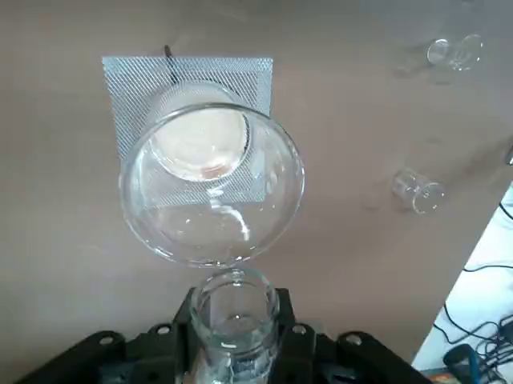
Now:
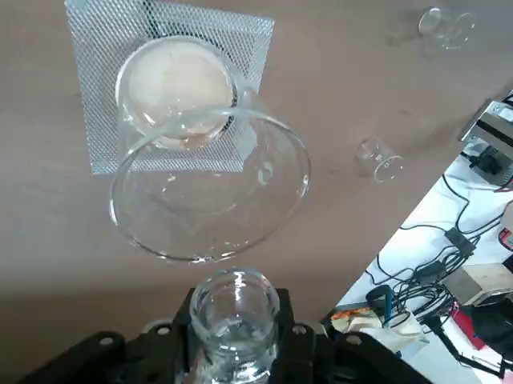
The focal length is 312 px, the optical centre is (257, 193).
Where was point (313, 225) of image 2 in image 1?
[359, 270]
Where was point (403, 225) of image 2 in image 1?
[467, 266]
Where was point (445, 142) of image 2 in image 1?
[490, 167]
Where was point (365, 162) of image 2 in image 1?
[403, 197]
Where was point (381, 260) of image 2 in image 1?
[451, 311]
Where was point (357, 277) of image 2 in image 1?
[426, 333]
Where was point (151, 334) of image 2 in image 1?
on the gripper
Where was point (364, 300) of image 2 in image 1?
[441, 365]
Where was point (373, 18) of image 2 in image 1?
[379, 56]
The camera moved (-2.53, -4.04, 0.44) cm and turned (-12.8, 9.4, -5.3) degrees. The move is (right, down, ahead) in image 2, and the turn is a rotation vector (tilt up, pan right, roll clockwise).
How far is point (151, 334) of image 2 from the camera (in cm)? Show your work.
Same point in image 1: it moves with the camera, so can't triangulate
Depth ~ 10.5 cm
